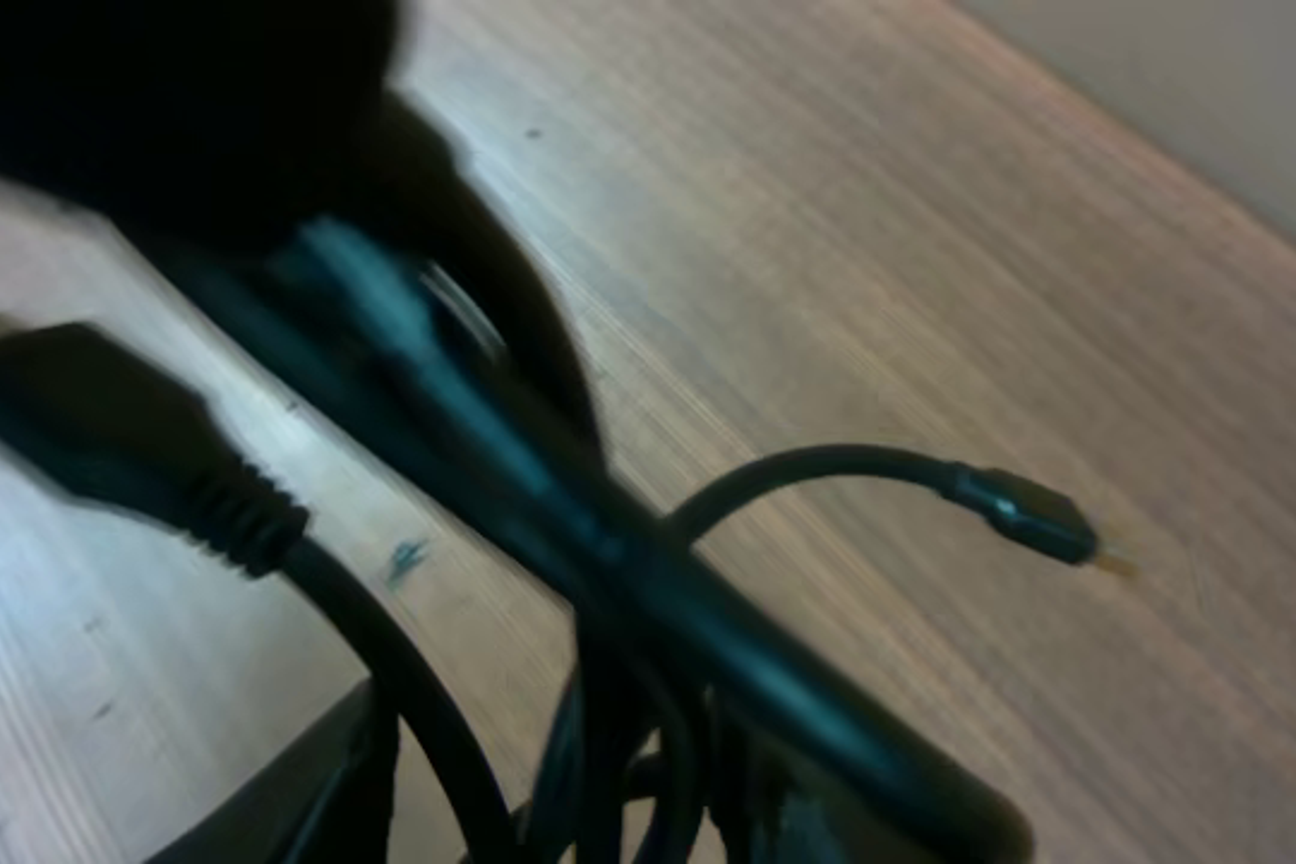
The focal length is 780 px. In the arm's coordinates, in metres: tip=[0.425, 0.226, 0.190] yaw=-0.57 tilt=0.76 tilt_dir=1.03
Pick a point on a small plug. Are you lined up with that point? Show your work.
Small plug: pixel (126, 454)
Spot straight below the gripper: (578, 706)
Error right in the picture ≈ -0.048 m
Error up in the picture ≈ 0.027 m
Picture right, in the arm's axes = (cos(yaw), sin(yaw)) = (cos(-0.57), sin(-0.57)) = (0.842, -0.540)
Picture up, in the arm's axes = (-sin(yaw), cos(yaw)) = (0.540, 0.842)
Move = error right × picture right + error up × picture up = -0.048 × (0.842, -0.540) + 0.027 × (0.540, 0.842) = (-0.026, 0.049) m
Goal = tip + move = (0.425, 0.226) + (-0.026, 0.049) = (0.399, 0.275) m
Distance to move = √((-0.026)² + 0.049²) = 0.055 m
Lined up (within 0.02 m)? 0.055 ≥ 0.02, so no
